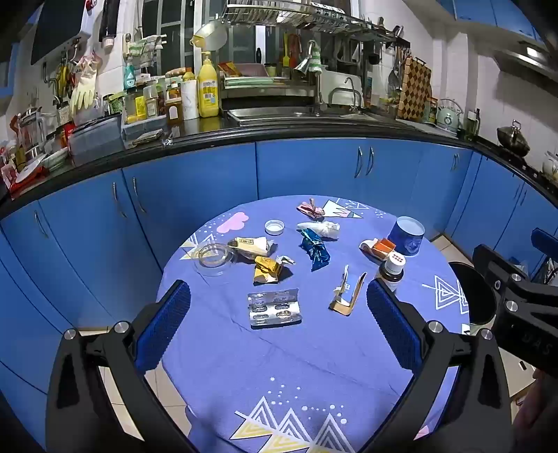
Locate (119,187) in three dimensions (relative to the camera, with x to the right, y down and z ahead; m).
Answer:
(-0.434, -0.100, 0.463)

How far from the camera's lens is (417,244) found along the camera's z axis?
1.252 feet

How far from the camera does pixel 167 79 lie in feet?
2.366

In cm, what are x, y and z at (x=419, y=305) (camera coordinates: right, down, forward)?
(24.2, 14.0, 29.3)

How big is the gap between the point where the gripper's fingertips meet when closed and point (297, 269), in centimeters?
24.9

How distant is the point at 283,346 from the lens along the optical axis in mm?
255

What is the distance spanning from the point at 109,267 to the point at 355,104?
1.395 m

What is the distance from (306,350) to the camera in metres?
0.250

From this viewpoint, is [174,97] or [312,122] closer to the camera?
[312,122]

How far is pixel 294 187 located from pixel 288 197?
0.090m

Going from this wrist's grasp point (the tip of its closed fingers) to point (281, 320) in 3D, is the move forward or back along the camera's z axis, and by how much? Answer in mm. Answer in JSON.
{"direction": "forward", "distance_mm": 154}

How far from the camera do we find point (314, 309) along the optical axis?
0.304m

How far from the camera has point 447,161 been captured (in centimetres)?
86.5

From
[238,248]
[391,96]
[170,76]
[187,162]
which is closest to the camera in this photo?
[238,248]

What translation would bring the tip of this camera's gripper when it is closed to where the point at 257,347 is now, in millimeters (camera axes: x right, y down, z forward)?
(-28, 130, 123)

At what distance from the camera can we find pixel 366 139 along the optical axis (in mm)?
644

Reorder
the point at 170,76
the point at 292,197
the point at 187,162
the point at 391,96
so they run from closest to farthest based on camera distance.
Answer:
the point at 187,162, the point at 292,197, the point at 170,76, the point at 391,96

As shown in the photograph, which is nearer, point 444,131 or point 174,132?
point 174,132

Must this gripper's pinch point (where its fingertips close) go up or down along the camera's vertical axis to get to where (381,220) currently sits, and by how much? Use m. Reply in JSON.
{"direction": "up", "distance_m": 0.045}

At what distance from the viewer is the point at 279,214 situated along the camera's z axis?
0.514 metres

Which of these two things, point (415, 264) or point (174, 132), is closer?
point (415, 264)

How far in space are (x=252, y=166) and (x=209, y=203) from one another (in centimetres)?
16.2

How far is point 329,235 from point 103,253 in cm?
70.4

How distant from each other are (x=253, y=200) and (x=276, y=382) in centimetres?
51.0

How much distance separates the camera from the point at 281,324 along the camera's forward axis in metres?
0.283

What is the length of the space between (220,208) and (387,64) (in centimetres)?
140.9

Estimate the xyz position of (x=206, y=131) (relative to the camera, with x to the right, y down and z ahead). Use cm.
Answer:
(-18.7, -24.2, 50.6)
